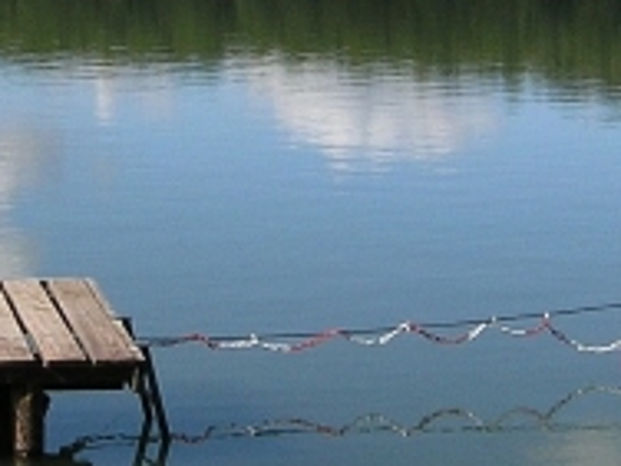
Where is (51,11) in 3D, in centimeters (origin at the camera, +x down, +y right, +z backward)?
(-363, -426, -4247)

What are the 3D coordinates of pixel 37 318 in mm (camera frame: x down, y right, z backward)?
(328, -1044, -9937)

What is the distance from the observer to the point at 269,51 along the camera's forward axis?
1252 inches

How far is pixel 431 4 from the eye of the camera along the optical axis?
45.6m

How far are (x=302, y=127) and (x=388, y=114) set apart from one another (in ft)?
4.83

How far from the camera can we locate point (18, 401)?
953 cm

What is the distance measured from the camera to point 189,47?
3244cm

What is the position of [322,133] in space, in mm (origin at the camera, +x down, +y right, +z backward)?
(-812, 91, -21247)

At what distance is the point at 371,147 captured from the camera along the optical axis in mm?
20279

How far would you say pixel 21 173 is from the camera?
18.5 m

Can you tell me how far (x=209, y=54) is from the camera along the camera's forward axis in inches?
1224

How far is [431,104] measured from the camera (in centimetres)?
2422

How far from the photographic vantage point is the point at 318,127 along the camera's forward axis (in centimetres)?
2182
